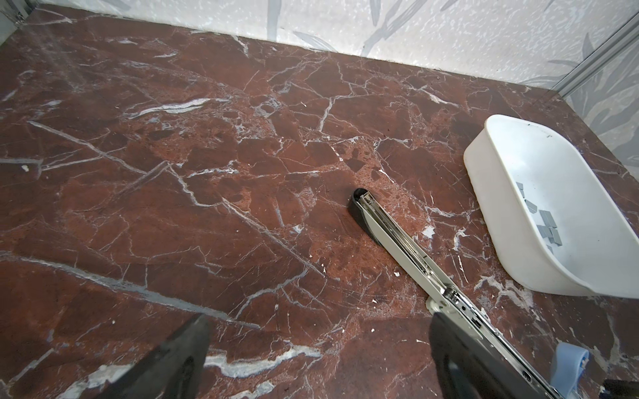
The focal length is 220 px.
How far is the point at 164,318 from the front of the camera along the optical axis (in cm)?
19.3

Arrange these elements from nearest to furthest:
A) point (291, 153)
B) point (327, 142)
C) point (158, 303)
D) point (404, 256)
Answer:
point (158, 303)
point (404, 256)
point (291, 153)
point (327, 142)

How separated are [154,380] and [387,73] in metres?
0.530

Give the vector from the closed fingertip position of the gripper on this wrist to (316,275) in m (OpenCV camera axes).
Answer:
(-0.001, 0.026, 0.144)

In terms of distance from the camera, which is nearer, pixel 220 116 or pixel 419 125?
pixel 220 116

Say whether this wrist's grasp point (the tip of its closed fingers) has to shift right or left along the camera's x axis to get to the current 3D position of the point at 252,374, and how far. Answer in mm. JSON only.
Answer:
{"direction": "left", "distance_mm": 55}

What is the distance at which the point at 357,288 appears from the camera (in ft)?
0.793

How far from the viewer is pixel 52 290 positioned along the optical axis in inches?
7.33

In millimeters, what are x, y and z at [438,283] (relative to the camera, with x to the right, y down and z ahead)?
(131, 87, 244)

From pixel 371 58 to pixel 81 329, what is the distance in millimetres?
568

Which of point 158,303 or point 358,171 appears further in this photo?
point 358,171

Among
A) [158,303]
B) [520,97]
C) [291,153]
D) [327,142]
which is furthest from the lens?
[520,97]

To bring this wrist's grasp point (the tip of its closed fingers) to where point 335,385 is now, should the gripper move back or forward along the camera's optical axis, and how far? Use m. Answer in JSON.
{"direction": "forward", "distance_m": 0.103}

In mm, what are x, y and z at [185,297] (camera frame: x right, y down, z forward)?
(-121, 85, 204)

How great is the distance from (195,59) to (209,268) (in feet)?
1.045

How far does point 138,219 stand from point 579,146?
2.677ft

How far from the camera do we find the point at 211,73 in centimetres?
35.2

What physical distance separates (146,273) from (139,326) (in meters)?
0.041

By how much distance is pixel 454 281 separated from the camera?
0.887ft

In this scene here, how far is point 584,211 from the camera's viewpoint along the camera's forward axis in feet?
1.051

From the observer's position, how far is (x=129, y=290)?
7.79 inches

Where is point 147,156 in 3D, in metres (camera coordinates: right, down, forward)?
(-0.200, -0.046, 0.262)

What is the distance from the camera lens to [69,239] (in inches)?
8.12

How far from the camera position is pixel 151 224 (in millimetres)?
227

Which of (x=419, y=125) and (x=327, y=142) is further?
(x=419, y=125)

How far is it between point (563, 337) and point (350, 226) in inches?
11.07

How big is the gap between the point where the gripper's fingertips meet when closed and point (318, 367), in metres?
0.140
